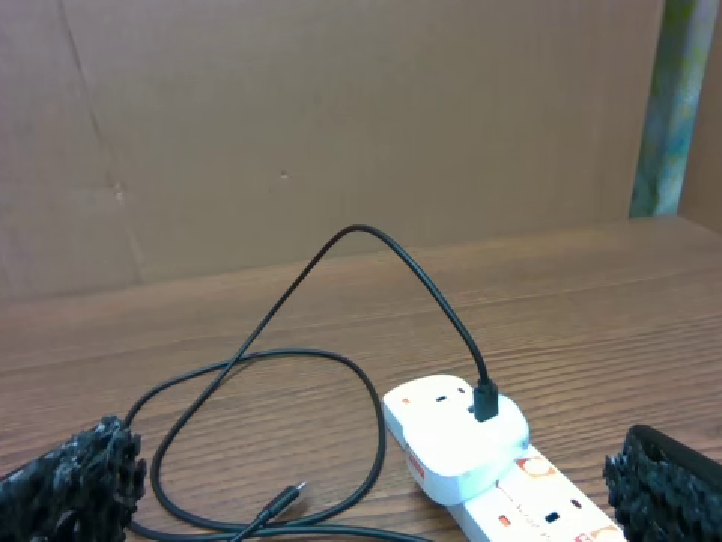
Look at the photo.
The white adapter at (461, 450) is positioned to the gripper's right.
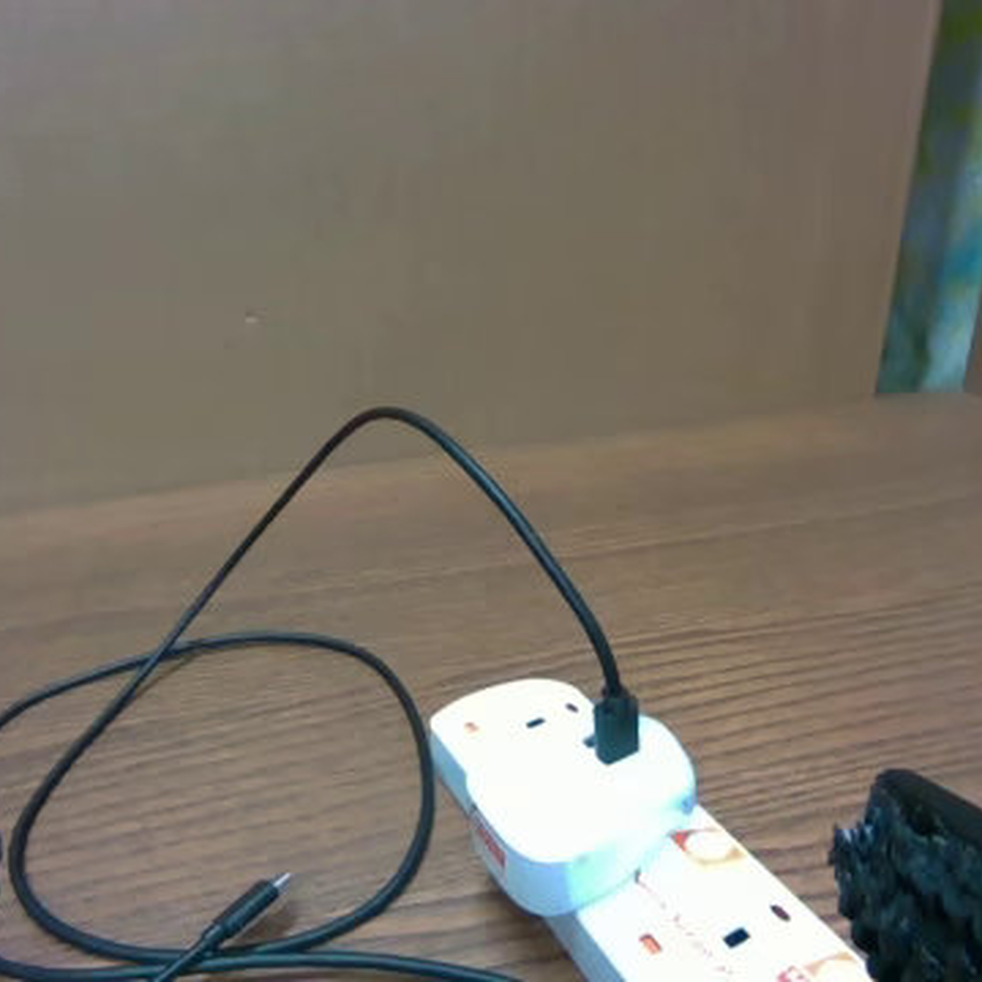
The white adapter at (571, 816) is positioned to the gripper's right.
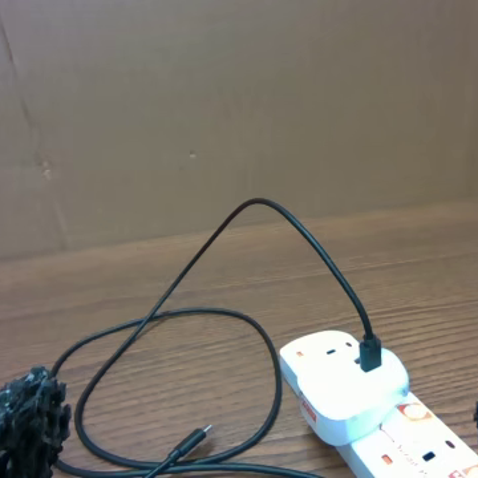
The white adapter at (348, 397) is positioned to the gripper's right.
